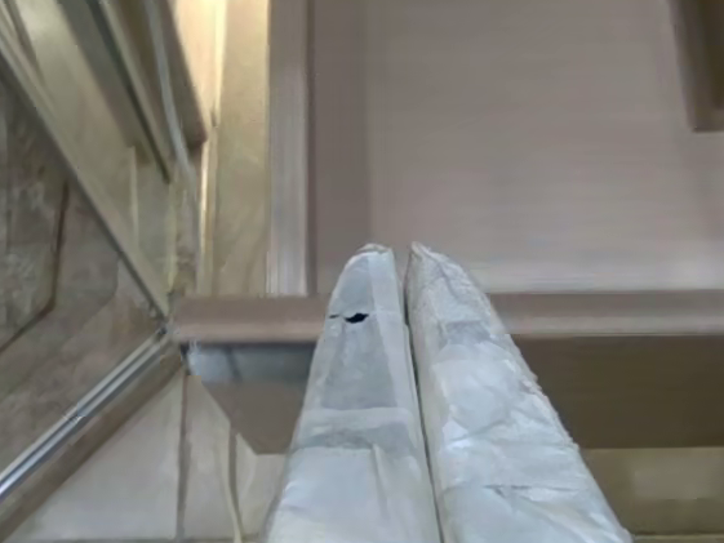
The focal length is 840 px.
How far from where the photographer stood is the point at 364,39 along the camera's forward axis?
53.4cm

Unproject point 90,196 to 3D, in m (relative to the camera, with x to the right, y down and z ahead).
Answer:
(-0.157, -0.042, 0.476)

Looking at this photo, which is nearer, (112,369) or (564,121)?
(564,121)

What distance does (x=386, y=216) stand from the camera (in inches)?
19.19

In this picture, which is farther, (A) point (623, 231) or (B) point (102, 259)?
(B) point (102, 259)

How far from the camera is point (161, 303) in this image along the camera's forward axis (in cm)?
64.8

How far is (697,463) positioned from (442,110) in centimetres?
39.0

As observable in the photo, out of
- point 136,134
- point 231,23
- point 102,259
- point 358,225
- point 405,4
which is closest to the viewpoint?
point 358,225

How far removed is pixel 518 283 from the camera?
47.6 centimetres

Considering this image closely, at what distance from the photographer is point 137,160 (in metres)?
0.661

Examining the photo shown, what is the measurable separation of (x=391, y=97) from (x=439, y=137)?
0.039 meters

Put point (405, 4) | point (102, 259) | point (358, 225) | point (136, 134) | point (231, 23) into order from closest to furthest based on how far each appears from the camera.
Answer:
1. point (358, 225)
2. point (405, 4)
3. point (136, 134)
4. point (102, 259)
5. point (231, 23)

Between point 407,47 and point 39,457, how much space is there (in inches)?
16.06

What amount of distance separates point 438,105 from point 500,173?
58 mm

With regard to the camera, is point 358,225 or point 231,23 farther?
point 231,23

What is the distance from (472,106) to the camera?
0.518 metres

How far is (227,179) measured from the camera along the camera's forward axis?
0.778 meters

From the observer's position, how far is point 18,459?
0.631 metres

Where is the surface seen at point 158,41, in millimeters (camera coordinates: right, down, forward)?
(-148, -163, 601)

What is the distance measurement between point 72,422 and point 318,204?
29.8 centimetres

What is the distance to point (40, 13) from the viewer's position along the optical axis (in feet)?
1.395

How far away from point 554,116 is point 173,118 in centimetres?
31.3

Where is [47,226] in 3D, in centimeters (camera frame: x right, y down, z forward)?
(-28.2, -3.9, 73.5)
